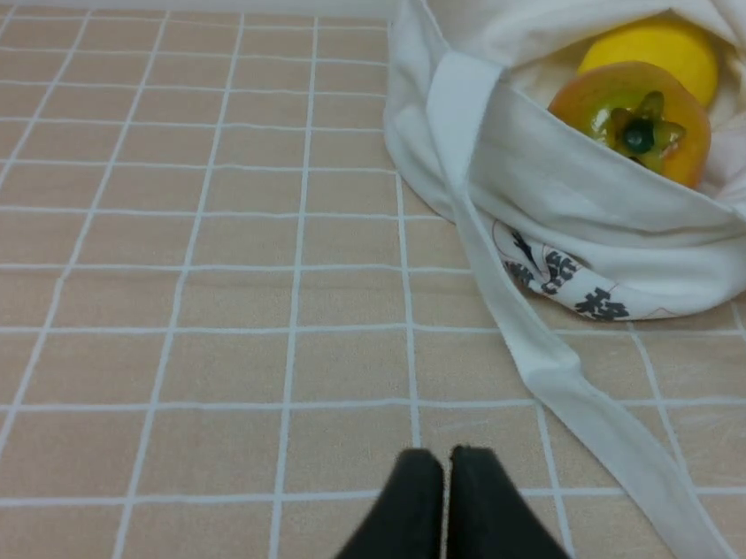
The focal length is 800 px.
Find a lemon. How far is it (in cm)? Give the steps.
Pixel: (653, 46)
Endpoints: (599, 36), (718, 70)
Size in pixels = √((718 − 599)² + (70 − 36)²) = 124 px
Physical size ≈ 6.3 cm
Depth = focal length × physical size ÷ size in pixels = 800 × 6.3 ÷ 124 = 40.6 cm
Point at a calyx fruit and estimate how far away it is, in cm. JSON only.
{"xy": [631, 123], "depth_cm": 33.2}
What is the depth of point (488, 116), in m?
0.315
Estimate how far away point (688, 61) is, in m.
0.402
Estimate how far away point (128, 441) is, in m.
0.283
